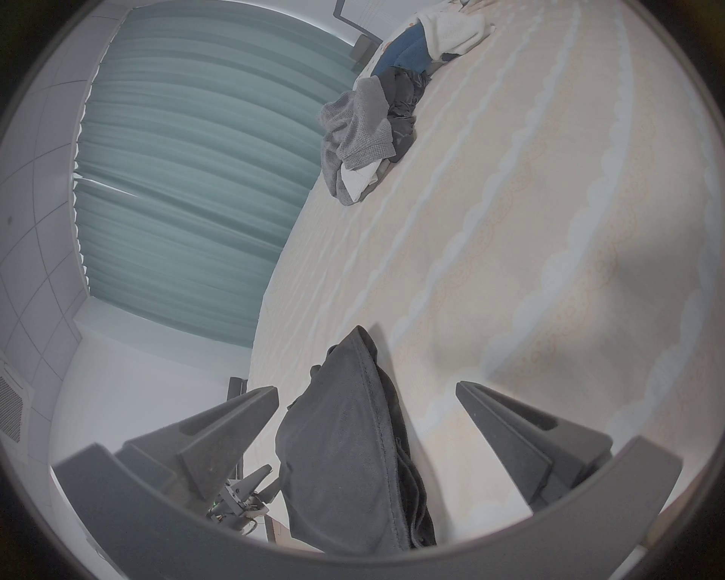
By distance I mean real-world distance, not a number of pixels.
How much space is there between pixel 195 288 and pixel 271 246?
0.998m

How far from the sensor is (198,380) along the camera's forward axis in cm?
190.6

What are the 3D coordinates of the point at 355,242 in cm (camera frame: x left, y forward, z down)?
(1.1, 30.2, -7.5)

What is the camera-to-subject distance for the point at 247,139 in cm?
104.3

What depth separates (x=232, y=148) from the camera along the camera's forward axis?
105.2cm

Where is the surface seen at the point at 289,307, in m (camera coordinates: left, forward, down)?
(0.215, 0.560, 0.051)

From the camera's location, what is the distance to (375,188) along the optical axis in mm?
304

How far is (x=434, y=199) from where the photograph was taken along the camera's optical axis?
7.03 inches

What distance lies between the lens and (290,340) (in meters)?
0.448

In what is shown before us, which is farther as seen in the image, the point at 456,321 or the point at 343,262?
the point at 343,262

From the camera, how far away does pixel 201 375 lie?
190.1cm

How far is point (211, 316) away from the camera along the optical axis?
6.324 feet

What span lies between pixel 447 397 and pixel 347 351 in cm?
10.2

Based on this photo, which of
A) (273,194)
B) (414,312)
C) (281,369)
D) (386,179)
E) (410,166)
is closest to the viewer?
(414,312)

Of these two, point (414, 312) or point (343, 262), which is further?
point (343, 262)

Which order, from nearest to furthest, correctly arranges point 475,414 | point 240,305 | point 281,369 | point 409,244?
point 475,414, point 409,244, point 281,369, point 240,305

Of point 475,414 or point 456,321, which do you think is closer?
point 475,414

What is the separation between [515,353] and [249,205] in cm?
175.4

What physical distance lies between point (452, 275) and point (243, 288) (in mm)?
2123

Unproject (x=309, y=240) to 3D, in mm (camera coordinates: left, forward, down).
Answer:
(167, 605, -159)

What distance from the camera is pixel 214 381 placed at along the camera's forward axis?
2.010 m

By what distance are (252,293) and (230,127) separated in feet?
4.967

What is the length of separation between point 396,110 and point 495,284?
1.162ft
